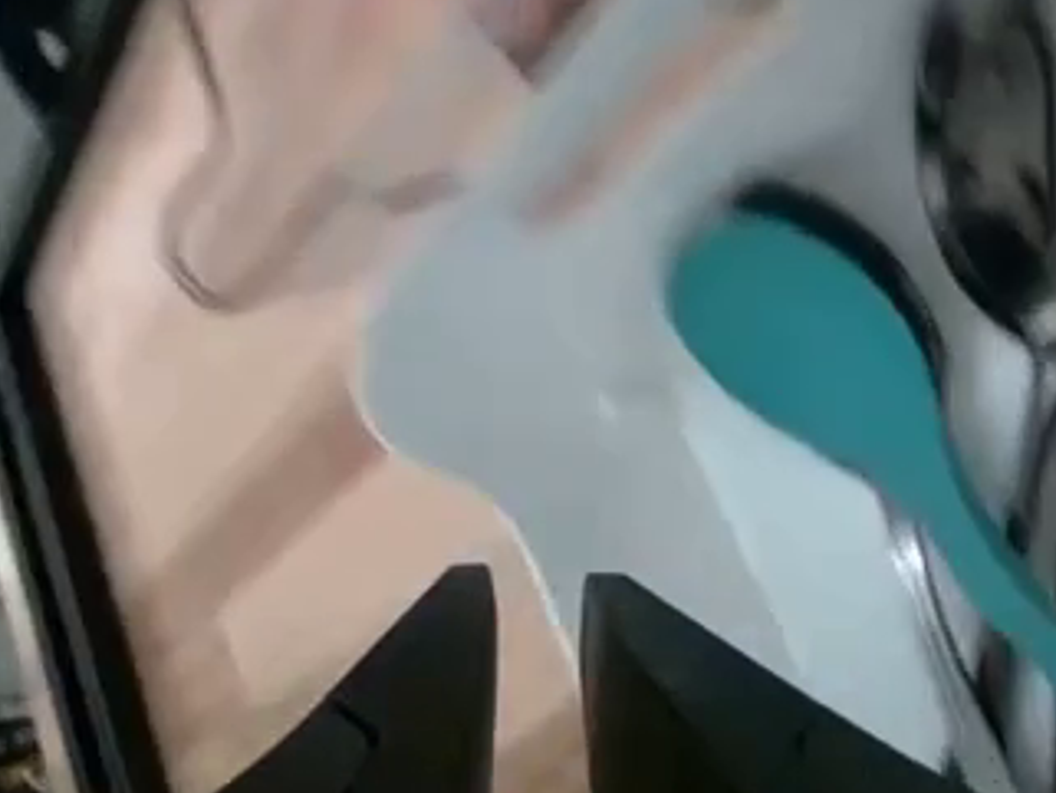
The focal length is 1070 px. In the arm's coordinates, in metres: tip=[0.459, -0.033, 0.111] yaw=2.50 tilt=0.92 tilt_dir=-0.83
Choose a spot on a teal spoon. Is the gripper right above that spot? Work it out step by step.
Teal spoon: at (833, 376)
Spot straight below the gripper: (1032, 459)
Offset right in the picture ≈ -0.030 m
Offset up in the picture ≈ 0.011 m
Picture right, in the arm's axes = (cos(yaw), sin(yaw)) = (cos(2.50), sin(2.50)) = (-0.801, 0.598)
Picture up, in the arm's axes = (-sin(yaw), cos(yaw)) = (-0.598, -0.801)
Move = offset right × picture right + offset up × picture up = -0.030 × (-0.801, 0.598) + 0.011 × (-0.598, -0.801) = (0.017, -0.027) m
Target = tip + move = (0.459, -0.033) + (0.017, -0.027) = (0.476, -0.060) m
Distance to move = √(0.017² + (-0.027)²) = 0.032 m
Lined up (within 0.02 m)? 0.032 ≥ 0.02, so no
